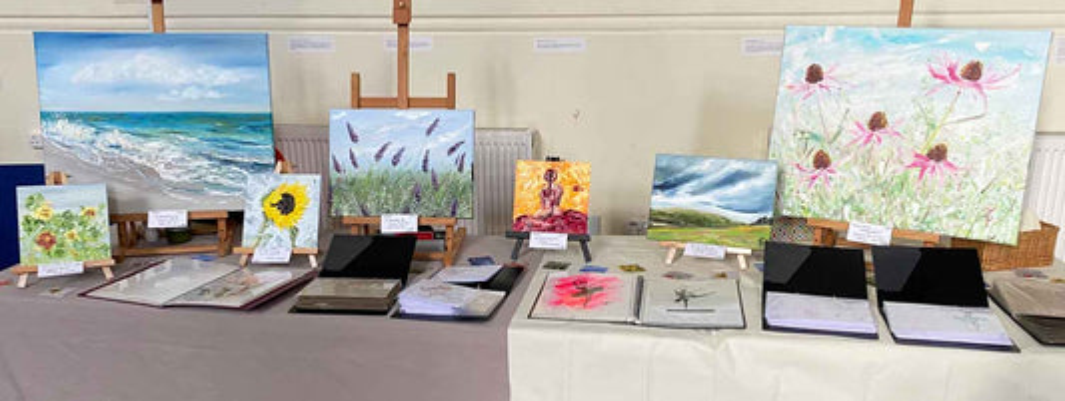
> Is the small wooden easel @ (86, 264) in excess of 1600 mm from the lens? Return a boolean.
True
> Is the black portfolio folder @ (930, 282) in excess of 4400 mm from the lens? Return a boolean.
False
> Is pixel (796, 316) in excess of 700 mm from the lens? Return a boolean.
True
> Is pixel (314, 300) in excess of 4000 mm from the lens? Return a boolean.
False
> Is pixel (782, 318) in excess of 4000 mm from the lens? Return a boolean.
False
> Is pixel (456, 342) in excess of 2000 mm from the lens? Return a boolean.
False
